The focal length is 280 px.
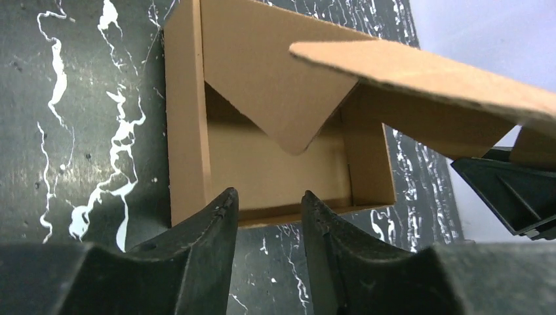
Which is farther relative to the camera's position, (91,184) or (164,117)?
(164,117)

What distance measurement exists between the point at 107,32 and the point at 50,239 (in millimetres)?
159

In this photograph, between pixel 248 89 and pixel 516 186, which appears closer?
pixel 248 89

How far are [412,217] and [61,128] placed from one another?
1.707 feet

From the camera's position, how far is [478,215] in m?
0.67

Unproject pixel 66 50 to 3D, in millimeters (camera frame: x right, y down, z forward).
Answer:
(-148, -79, 201)

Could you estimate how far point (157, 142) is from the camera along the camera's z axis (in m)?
0.23

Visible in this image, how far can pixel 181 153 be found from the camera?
0.21m

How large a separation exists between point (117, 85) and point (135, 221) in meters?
0.11

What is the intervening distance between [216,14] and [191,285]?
179 mm

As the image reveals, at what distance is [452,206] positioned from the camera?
658 mm

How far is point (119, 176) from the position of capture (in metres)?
0.21

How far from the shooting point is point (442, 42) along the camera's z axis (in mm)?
716

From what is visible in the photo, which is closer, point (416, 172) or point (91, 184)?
point (91, 184)

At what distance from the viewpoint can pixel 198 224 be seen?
0.09 meters

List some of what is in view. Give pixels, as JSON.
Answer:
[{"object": "lid", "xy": [419, 72]}]

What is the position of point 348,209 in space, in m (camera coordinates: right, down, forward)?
(0.097, 0.062, 0.364)

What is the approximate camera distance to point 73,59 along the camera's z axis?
0.667ft
